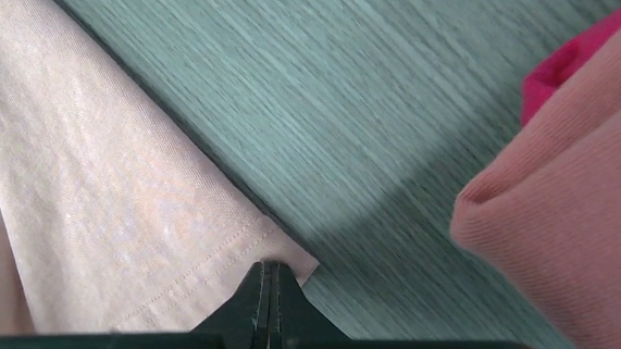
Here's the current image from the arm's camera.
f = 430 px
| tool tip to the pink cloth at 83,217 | 0.085 meters |
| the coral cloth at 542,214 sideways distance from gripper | right by 0.043 meters |
